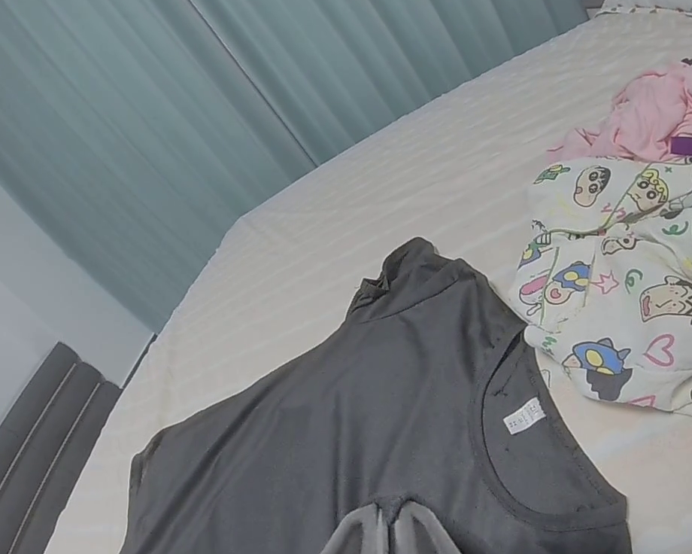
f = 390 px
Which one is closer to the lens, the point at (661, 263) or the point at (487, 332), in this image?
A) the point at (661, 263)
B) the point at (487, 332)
A
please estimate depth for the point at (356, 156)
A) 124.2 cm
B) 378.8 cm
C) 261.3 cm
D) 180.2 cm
A
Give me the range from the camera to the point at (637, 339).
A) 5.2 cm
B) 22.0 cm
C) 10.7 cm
B
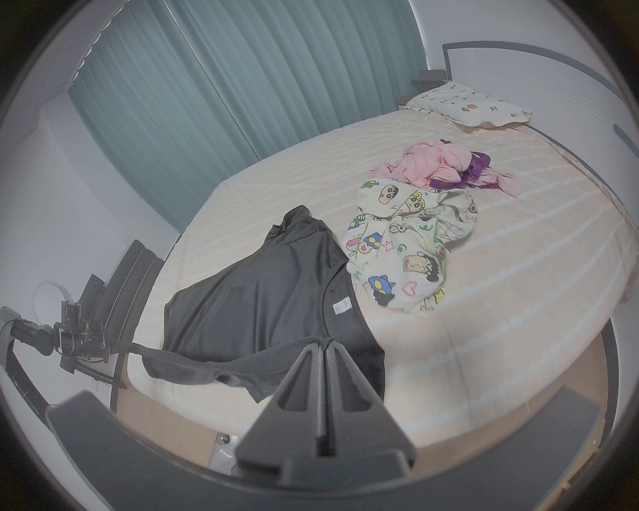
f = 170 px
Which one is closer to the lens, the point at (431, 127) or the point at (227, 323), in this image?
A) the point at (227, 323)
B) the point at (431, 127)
A
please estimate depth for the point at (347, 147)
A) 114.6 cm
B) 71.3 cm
B
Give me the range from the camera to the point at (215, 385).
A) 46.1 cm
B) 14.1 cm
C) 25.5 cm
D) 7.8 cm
C
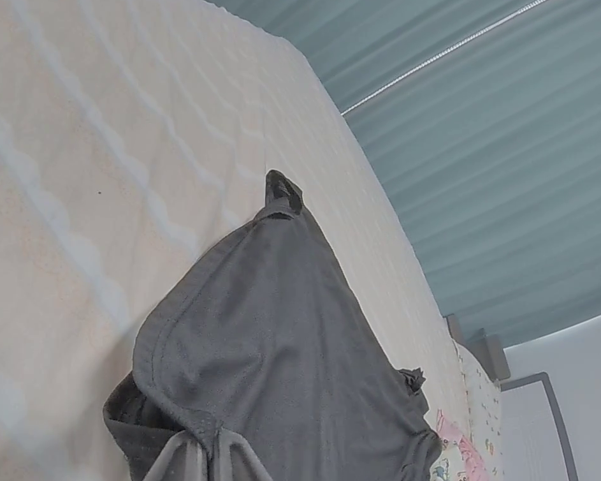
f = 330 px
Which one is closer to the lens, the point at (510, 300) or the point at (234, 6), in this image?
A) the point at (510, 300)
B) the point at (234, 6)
B
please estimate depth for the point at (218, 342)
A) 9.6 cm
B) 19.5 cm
B
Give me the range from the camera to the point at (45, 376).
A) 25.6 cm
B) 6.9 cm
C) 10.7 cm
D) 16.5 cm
C
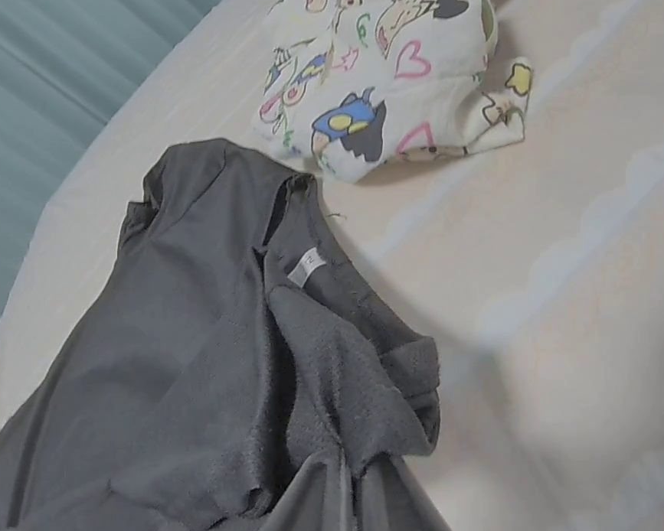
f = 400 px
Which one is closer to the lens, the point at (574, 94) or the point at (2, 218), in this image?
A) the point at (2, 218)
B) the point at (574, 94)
B
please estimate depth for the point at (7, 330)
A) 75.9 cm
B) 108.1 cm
A
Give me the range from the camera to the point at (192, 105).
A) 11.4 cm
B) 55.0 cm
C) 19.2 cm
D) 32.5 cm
B
